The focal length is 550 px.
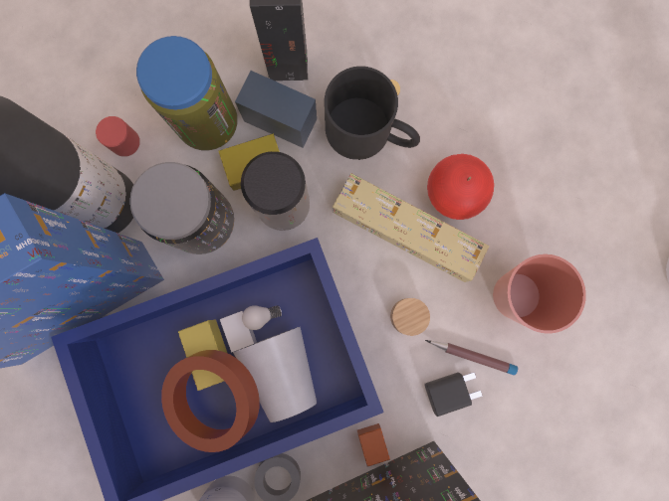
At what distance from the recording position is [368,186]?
2.113 ft

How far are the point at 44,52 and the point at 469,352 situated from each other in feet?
2.111

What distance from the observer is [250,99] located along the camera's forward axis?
2.052 feet

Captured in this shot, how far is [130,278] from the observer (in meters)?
0.575

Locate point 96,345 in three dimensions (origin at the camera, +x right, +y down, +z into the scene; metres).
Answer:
(-0.280, 0.112, 0.654)

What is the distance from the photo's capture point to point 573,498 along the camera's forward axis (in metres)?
0.645

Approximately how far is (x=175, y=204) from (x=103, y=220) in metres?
0.121

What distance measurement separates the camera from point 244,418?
0.571 meters

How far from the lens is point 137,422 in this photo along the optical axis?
0.649 meters

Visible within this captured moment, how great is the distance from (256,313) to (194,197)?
0.151 m

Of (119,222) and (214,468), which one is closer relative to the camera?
(214,468)

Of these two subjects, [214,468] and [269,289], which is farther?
[269,289]

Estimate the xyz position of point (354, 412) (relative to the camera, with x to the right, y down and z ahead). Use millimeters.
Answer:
(21, 171, 581)

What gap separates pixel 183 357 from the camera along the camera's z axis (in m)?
0.657

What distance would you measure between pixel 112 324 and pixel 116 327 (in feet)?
0.067

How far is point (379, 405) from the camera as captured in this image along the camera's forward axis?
1.909ft

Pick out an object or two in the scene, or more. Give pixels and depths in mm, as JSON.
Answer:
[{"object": "can", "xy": [276, 190], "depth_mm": 558}, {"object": "block", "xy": [237, 332], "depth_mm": 634}, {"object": "box", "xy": [282, 38], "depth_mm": 587}]
